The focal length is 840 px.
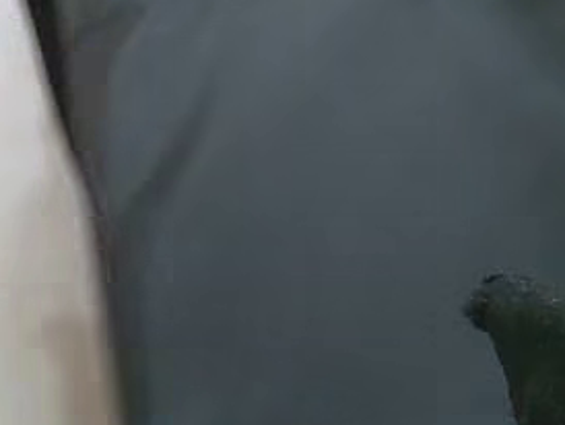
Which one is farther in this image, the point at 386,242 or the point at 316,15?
the point at 316,15

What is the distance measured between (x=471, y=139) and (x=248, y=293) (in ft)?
0.27

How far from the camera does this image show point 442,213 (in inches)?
9.11

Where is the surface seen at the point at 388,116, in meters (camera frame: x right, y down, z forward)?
(0.032, -0.029, 0.264)

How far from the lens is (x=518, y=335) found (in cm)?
9.9

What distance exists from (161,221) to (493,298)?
5.75 inches

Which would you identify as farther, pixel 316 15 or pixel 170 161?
pixel 316 15

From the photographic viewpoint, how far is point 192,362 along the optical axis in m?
0.20

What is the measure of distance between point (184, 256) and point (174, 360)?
34 mm

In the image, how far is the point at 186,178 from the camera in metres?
0.25

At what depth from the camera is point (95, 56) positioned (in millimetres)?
308

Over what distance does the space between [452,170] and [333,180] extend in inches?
1.31

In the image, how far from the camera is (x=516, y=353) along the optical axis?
3.94 inches

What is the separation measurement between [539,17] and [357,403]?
167mm

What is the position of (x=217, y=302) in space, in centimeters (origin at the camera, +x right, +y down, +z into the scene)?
(-1.7, 2.3, 21.6)

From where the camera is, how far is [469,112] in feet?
0.86

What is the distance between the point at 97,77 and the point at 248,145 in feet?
0.24

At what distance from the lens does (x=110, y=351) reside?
0.697 feet

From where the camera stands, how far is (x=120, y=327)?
214 mm

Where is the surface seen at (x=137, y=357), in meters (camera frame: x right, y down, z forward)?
(-0.036, 0.036, 0.206)
